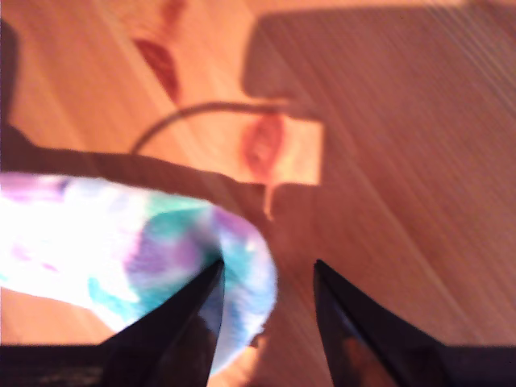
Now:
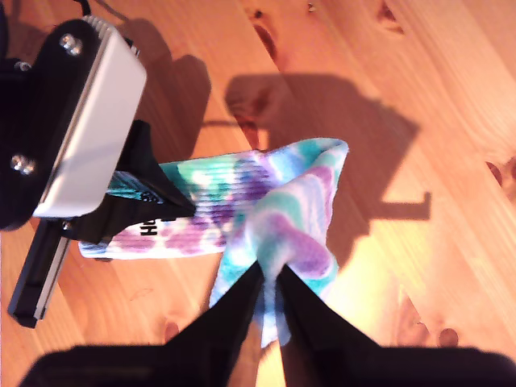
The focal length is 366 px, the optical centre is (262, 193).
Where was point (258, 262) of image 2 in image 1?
moved
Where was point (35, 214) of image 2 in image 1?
moved
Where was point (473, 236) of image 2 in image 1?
out of view
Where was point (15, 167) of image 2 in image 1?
out of view
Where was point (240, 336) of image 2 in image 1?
on the gripper
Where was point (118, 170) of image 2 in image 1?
out of view
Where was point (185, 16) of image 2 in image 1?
out of view
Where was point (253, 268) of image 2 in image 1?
on the gripper
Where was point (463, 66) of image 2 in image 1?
out of view
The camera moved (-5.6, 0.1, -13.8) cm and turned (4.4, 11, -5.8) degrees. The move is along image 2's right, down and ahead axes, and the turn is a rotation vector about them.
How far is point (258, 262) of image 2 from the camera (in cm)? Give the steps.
In image 1: it moved, so can't triangulate
Depth by eye: about 12.6 cm
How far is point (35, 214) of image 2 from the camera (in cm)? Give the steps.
In image 1: it moved, so can't triangulate
Depth by eye: about 12.3 cm
